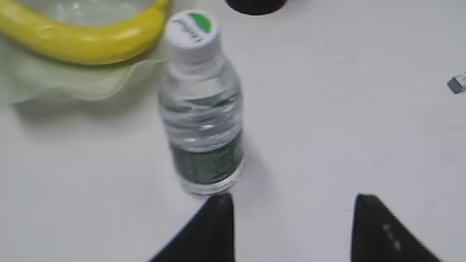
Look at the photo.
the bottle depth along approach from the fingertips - 7 inches.
